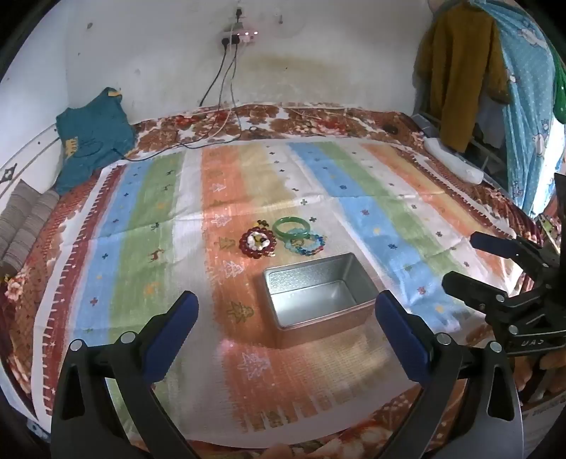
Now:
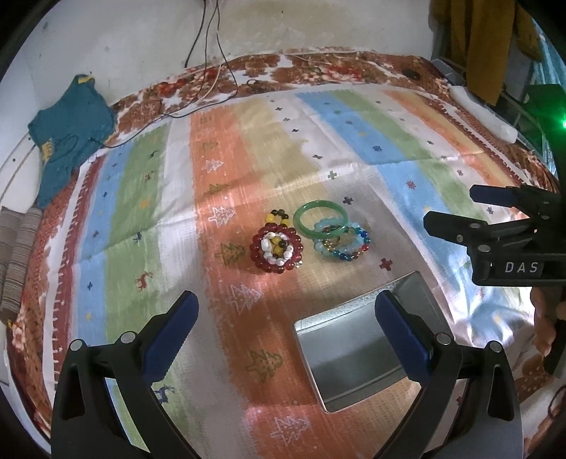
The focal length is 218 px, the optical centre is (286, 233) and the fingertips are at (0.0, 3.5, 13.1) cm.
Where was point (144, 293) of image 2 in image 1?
[154, 263]
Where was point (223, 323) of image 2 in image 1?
[215, 281]
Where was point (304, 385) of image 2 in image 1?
[268, 332]
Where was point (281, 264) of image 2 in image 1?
[259, 250]
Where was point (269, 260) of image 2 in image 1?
[252, 248]
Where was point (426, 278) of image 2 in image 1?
[367, 270]
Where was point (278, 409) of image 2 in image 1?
[246, 347]
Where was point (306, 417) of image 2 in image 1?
[267, 357]
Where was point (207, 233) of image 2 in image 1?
[209, 230]
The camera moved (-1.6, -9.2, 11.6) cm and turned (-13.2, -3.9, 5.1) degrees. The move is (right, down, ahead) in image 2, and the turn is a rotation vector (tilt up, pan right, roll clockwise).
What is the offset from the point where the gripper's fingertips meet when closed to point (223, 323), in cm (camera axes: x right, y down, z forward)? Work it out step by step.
Match in image 1: (215, 281)
Lens distortion: small
Without the rotation = (215, 281) rotated by (13.2, 3.9, -5.1) degrees = (235, 235)
Disparity in y = 235 - 323 = -88 px
Pixels from centre = 235 - 233 = 2 px
Depth = (focal length · move down - pixels from centre · move ahead) / disparity = (218 · (-9.2) - 2 · 11.6) / (-88) = (-2005.6 - 23.2) / (-88) = -2028.8 / (-88) = 23.1 cm
Right of the camera ≈ -7.4 cm
Down from the camera ≈ 10.6 cm
From the fingertips = (right, down, depth) - fingertips = (-7.4, 10.6, 23.1) - (0.0, 3.5, 13.1) = (-7.4, 7.1, 10.0) cm
If I closed now, would that point be between the fingertips? no
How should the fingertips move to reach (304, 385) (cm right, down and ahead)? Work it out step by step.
Match in image 1: (268, 332)
Lens distortion: too large to triangulate
Depth ≈ 19.1 cm
Right of the camera ≈ 1.9 cm
Down from the camera ≈ 16.3 cm
From the fingertips = (right, down, depth) - fingertips = (1.9, 16.3, 19.1) - (0.0, 3.5, 13.1) = (1.9, 12.8, 6.0) cm
If I closed now, would that point be between the fingertips? no
